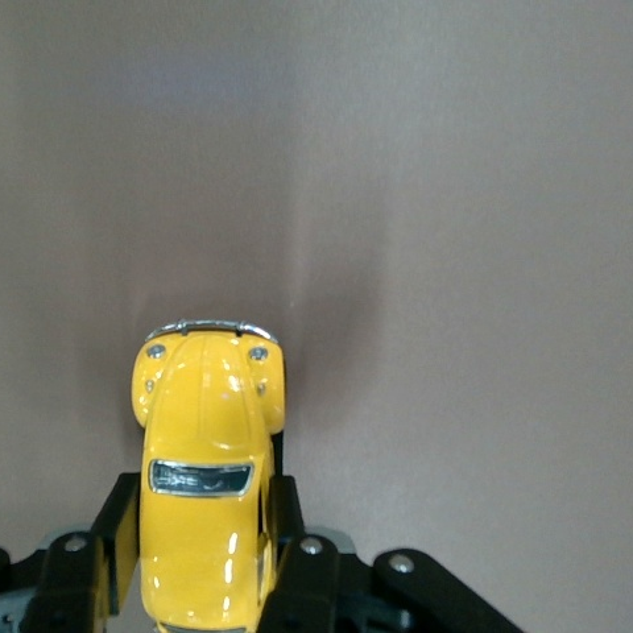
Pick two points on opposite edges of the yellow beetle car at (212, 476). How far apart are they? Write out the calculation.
Real span ≈ 3.5 cm
Edge pixels: (141, 476), (271, 476)
Span in pixels = 271 - 141 = 130 px
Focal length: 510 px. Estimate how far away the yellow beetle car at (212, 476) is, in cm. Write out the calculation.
Distance from the camera = focal length × real span / span in pixels = 510 × 3.5 / 130 = 13.7 cm
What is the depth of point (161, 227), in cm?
16.3
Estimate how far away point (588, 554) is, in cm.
17.2
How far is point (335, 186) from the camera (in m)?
0.158
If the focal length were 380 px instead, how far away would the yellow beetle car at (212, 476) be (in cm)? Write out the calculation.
Distance from the camera = focal length × real span / span in pixels = 380 × 3.5 / 130 = 10.2 cm
